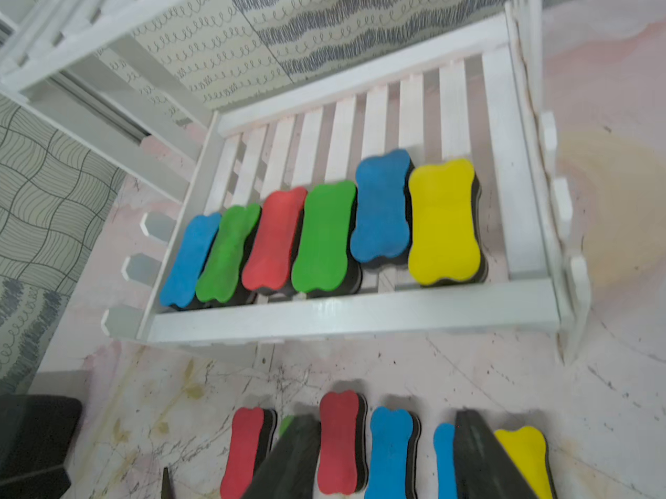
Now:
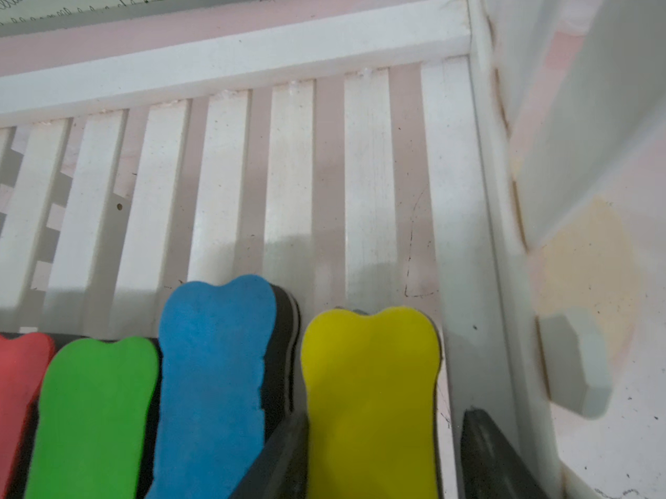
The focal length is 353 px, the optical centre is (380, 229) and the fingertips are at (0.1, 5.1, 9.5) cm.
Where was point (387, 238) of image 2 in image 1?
[464, 135]
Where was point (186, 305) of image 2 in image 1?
[366, 164]
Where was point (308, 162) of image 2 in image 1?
[420, 109]
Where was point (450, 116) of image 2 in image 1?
[498, 73]
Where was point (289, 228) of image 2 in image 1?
[412, 141]
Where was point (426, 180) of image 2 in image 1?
[485, 105]
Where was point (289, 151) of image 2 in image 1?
[410, 106]
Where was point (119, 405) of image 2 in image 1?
[339, 204]
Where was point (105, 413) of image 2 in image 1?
[333, 207]
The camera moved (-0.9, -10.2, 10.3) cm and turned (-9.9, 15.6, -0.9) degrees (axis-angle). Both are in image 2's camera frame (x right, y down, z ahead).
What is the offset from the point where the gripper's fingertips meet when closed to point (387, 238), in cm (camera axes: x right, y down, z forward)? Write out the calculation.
In image 1: (464, 135)
Lens distortion: small, but non-square pixels can throw off triangulation
Depth ≈ 12.6 cm
Right of the camera = (x − centre x) × depth / focal length = (387 − 380) × 12.6 / 353 = 0.2 cm
Down from the camera = (y − centre y) × depth / focal length = (238 − 229) × 12.6 / 353 = 0.3 cm
Offset = (right, down, depth) − fingertips = (0.2, 0.3, 12.6) − (0.1, 5.1, 9.5) = (0.1, -4.8, 3.1) cm
Between the fingers? no
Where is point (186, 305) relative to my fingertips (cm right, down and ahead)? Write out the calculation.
In image 1: (366, 164)
Lens distortion: small
With the camera's turn undone = (366, 164) rotated by (9.9, -15.6, 0.9) degrees = (264, 92)
Disparity in y = 92 − 305 = -213 px
Pixels from centre = 92 − 229 = -137 px
Depth = (focal length × move down − pixels from centre × move ahead) / disparity = (353 × (-10.2) − (-137) × 10.3) / (-213) = (-3600.6 − (-1411.1)) / (-213) = -2189.5 / (-213) = 10.3 cm
Right of the camera = (x − centre x) × depth / focal length = (186 − 380) × 10.3 / 353 = -5.7 cm
Down from the camera = (y − centre y) × depth / focal length = (305 − 229) × 10.3 / 353 = 2.2 cm
Offset = (right, down, depth) − fingertips = (-5.7, 2.2, 10.3) − (0.1, 5.1, 9.5) = (-5.8, -2.9, 0.8) cm
Between the fingers? no
